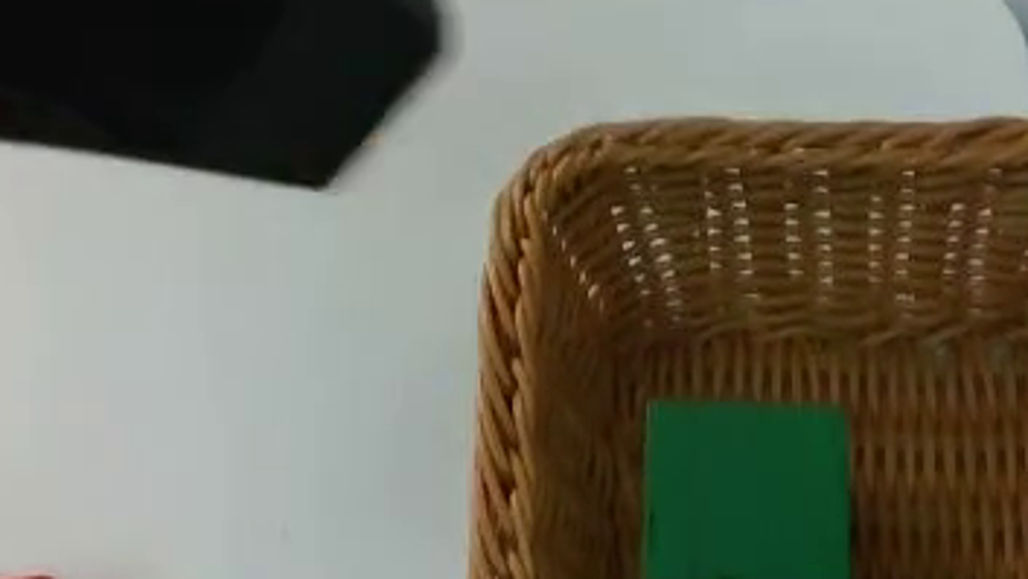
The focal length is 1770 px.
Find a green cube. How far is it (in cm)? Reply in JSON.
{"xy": [744, 478], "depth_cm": 42.1}
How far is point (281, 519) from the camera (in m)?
0.484
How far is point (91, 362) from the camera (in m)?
0.505
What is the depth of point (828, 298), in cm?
49.2
